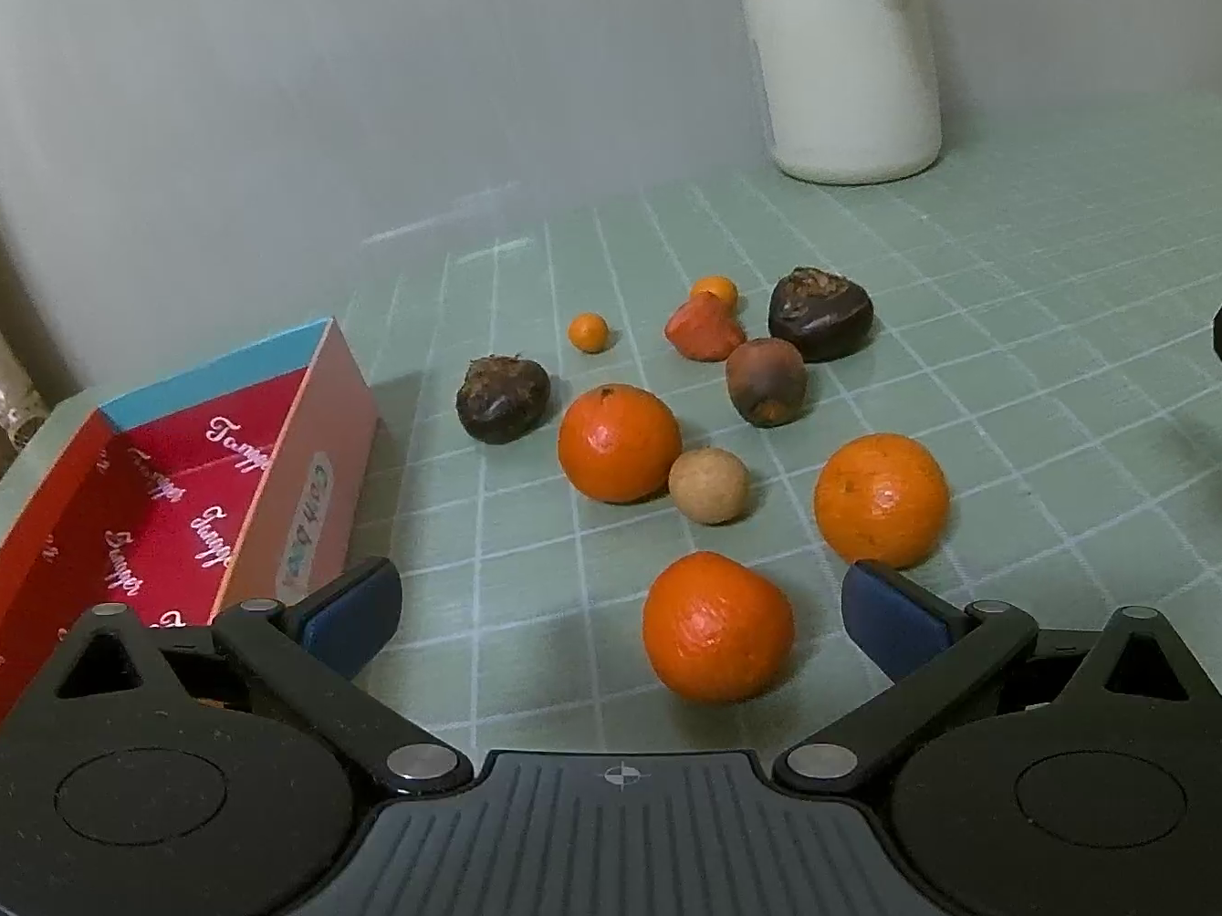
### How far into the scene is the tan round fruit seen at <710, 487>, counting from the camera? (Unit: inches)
8.1 in, roughly.

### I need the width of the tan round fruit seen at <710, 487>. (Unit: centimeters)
2.7 cm, roughly.

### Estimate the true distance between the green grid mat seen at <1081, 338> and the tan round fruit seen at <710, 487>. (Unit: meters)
It comes to 0.179 m.

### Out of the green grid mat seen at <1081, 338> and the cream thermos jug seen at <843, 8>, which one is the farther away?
The more distant is the cream thermos jug.

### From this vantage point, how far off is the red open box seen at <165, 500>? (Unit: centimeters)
It's about 30.6 cm away.

